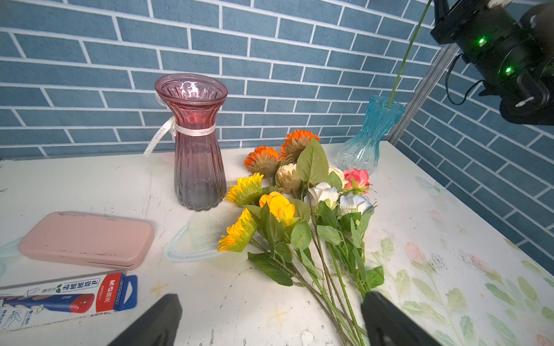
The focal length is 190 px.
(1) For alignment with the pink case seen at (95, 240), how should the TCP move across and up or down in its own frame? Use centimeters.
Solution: 26.5 to the left and 11.3 down
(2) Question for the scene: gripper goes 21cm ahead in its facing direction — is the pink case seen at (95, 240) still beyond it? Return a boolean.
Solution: false
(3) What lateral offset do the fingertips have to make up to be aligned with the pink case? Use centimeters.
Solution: 26.5 to the left
